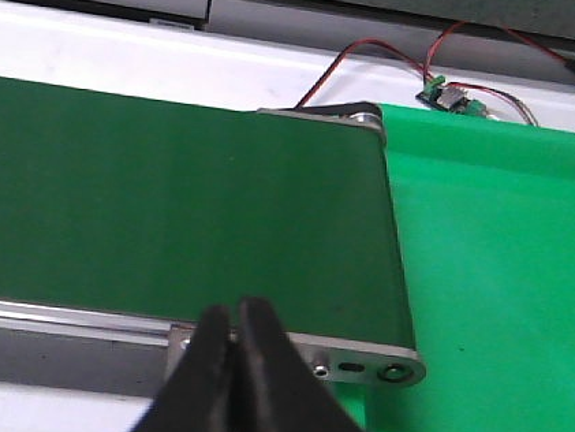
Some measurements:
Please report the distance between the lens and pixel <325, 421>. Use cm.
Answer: 7.8 centimeters
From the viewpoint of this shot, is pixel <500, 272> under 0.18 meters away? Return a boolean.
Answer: false
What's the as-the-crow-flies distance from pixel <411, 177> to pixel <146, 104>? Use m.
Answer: 0.202 meters
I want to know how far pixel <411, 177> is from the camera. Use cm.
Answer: 48.4 centimeters
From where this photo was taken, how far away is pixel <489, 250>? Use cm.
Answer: 44.7 centimeters
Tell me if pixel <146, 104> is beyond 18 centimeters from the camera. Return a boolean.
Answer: true
